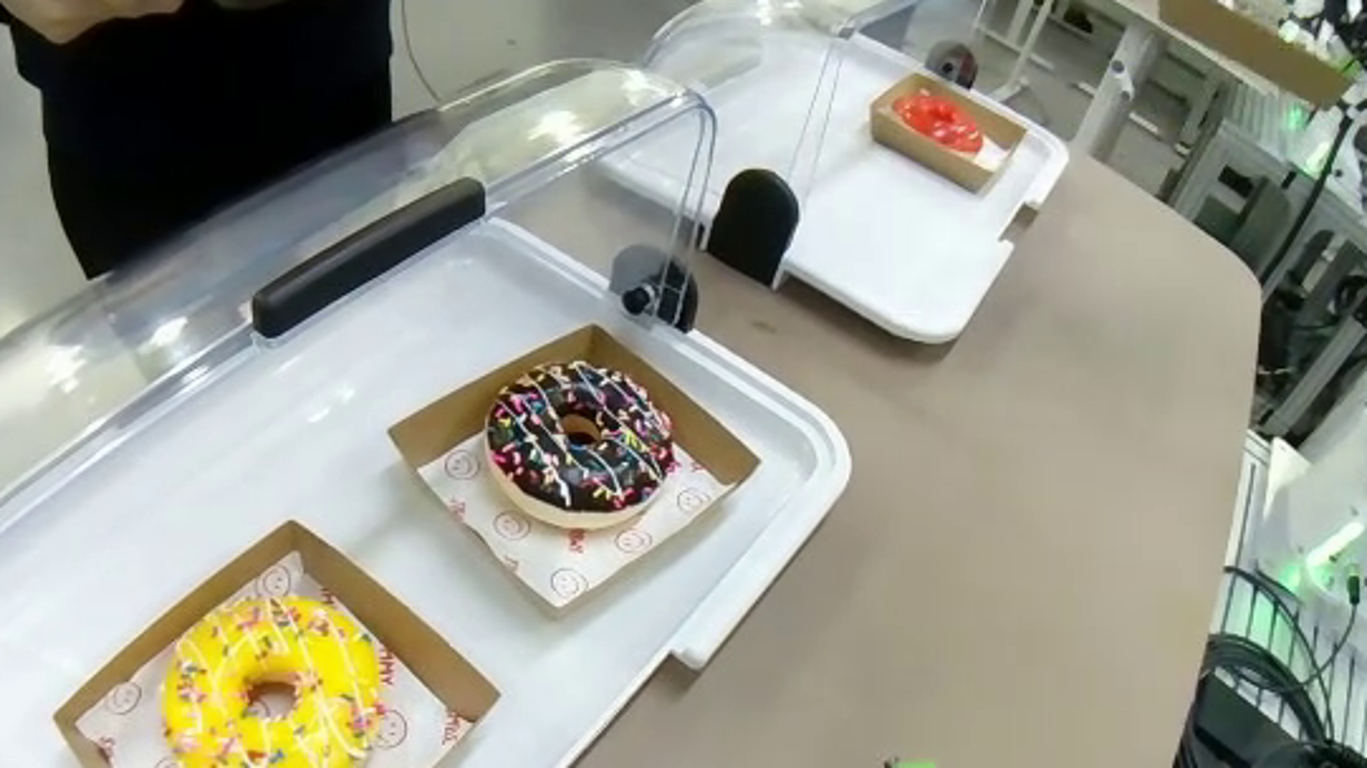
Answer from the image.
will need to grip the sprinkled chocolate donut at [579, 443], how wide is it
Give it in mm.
90 mm.
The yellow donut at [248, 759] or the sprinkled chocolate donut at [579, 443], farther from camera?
The sprinkled chocolate donut.
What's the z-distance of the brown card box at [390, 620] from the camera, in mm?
387 mm.
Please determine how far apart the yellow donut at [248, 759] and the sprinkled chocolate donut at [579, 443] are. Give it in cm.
21.7 cm.
